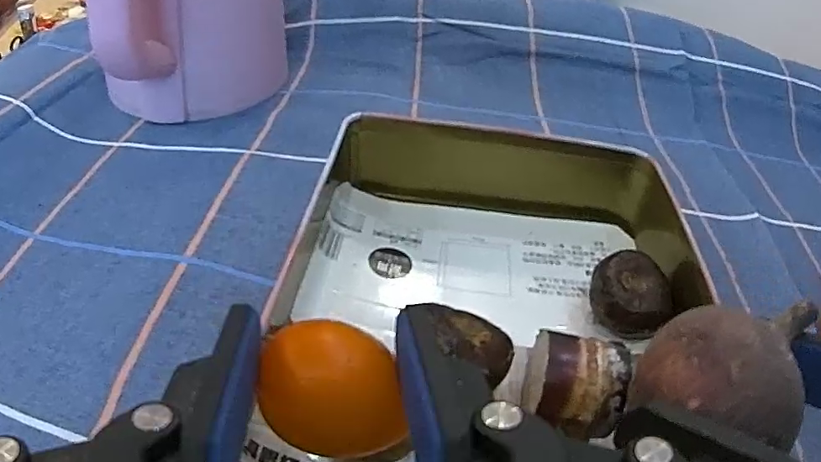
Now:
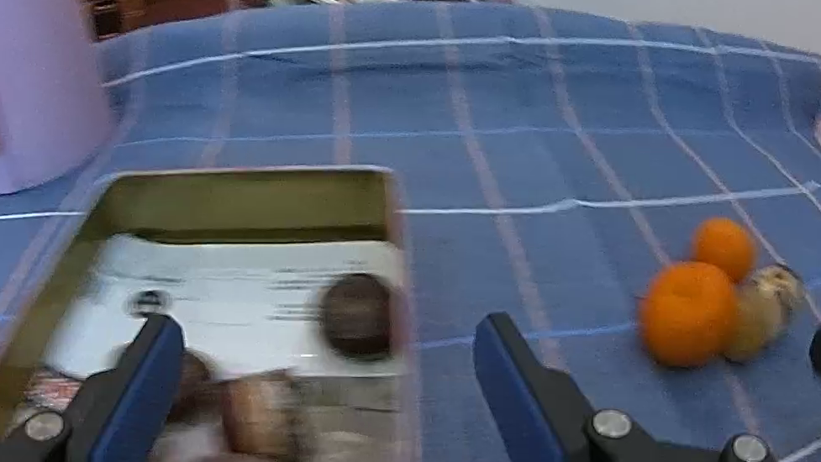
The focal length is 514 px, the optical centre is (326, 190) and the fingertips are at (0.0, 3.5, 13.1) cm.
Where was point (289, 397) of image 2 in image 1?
[623, 367]
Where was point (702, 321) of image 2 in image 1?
out of view
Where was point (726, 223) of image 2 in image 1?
out of view
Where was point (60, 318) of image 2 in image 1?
[306, 269]
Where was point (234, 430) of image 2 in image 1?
[566, 397]
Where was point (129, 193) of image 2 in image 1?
[367, 138]
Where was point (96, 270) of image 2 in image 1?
[331, 218]
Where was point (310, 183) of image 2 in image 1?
[573, 157]
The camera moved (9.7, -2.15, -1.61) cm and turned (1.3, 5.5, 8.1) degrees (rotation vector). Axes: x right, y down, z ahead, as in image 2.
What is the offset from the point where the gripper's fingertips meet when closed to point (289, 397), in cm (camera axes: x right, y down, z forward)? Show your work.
In image 1: (623, 367)
Lens distortion: too large to triangulate
Estimated depth ≈ 15.6 cm
Right of the camera ≈ -1.2 cm
Down from the camera ≈ 6.7 cm
Offset = (right, down, depth) − fingertips = (-1.2, 6.7, 15.6) − (0.0, 3.5, 13.1) = (-1.2, 3.2, 2.5) cm
Would the fingertips close on that exact spot? no
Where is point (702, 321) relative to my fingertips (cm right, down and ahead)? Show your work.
In image 1: out of view, so can't triangulate
Estimated depth ≈ 16.3 cm
Right of the camera ≈ 15.3 cm
Down from the camera ≈ 5.3 cm
Offset = (right, down, depth) − fingertips = (15.3, 5.3, 16.3) − (0.0, 3.5, 13.1) = (15.3, 1.8, 3.2) cm
Would the fingertips close on that exact spot? no
